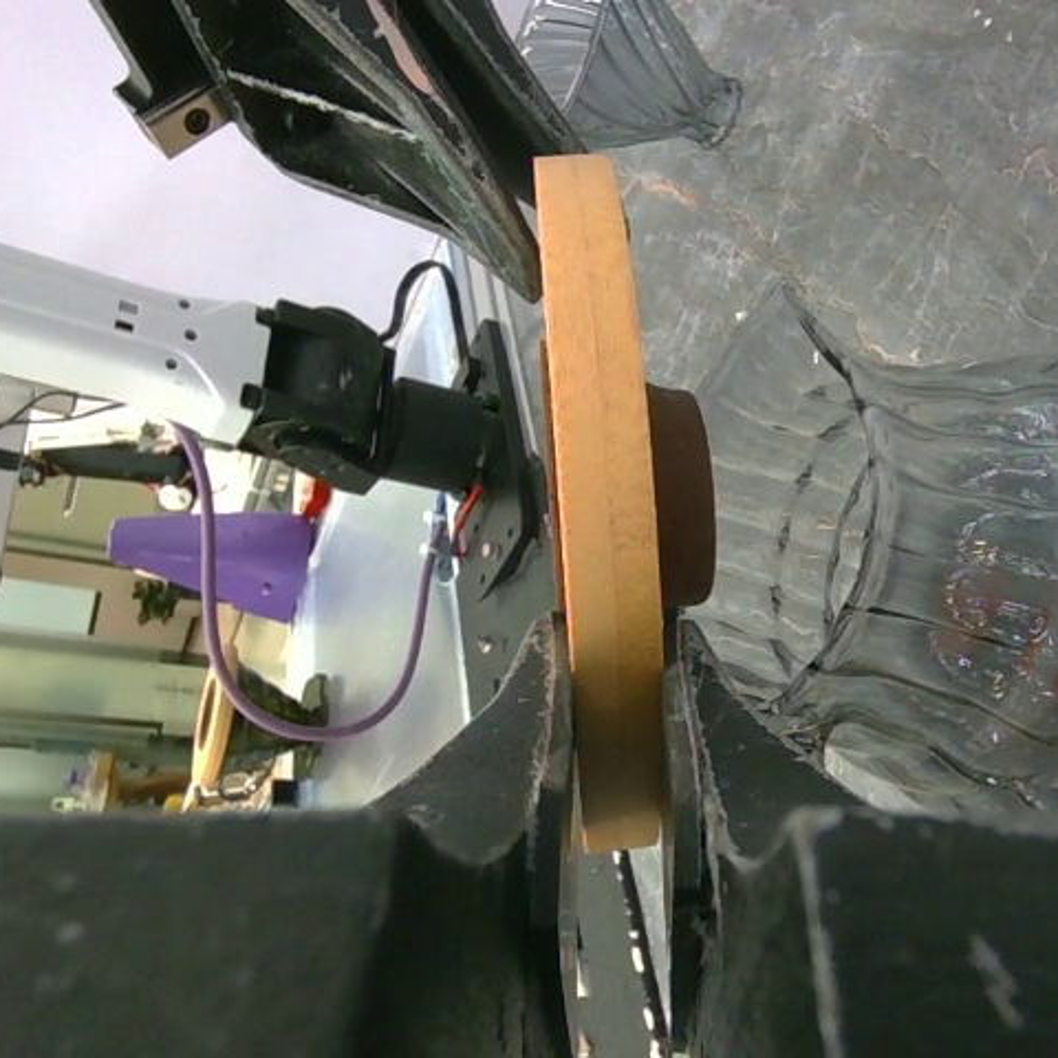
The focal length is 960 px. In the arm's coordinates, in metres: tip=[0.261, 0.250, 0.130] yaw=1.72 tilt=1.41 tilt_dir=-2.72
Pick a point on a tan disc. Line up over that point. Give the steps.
Tan disc: at (598, 446)
Going straight down, the gripper lands at: (879, 679)
Gap right in the image ~ 0.032 m (as if seen from straight overhead; perspective puts the point's pixel left of the landing spot)
Gap up in the image ~ 0.014 m
Image right, in the arm's axes = (cos(yaw), sin(yaw)) = (cos(1.72), sin(1.72)) = (-0.149, 0.989)
Image up, in the arm's axes = (-sin(yaw), cos(yaw)) = (-0.989, -0.149)
Move = gap right * image right + gap up * image up = 0.032 * (-0.149, 0.989) + 0.014 * (-0.989, -0.149) = (-0.019, 0.030) m
New position = tip + move = (0.261, 0.250) + (-0.019, 0.030) = (0.242, 0.280) m
Length of the move = sqrt((-0.019)**2 + 0.030**2) = 0.036 m
Lined up before moving (within 0.02 m)? 0.036 >= 0.02, so no
